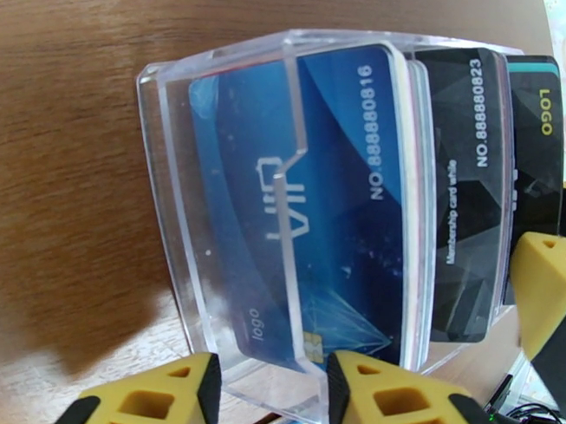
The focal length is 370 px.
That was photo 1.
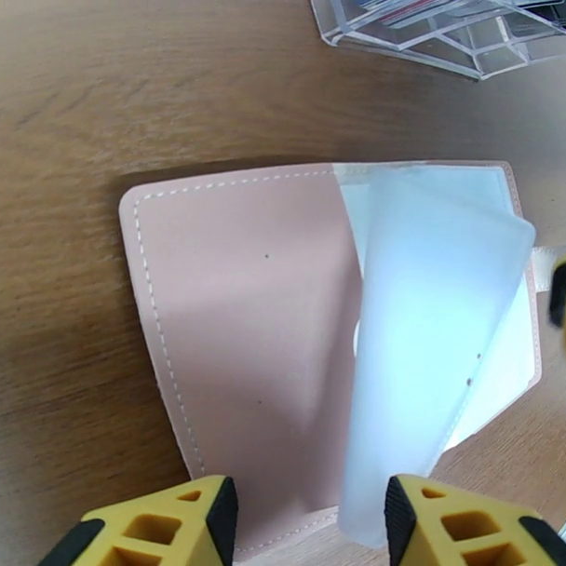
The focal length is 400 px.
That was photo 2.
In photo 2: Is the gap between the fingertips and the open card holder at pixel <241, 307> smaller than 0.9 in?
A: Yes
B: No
B: No
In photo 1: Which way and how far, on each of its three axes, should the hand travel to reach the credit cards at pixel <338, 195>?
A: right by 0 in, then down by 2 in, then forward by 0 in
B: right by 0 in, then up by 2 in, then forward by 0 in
B: right by 0 in, then up by 2 in, then forward by 0 in
